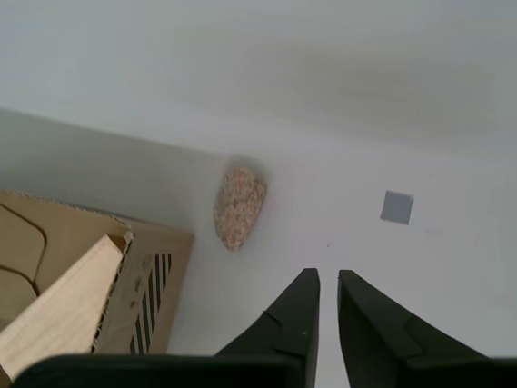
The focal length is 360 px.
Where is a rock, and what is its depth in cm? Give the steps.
Location: (241, 194)
Endpoints: (224, 245), (249, 170)
Size in pixels = √((249 - 224)² + (245 - 170)²) = 79 px
True size ≈ 6.8 cm
Depth = focal length · true size / size in pixels = 360 · 6.8 / 79 = 31.0 cm
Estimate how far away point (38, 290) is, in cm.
31.9
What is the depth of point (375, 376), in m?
0.069
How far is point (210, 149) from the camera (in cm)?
32.9
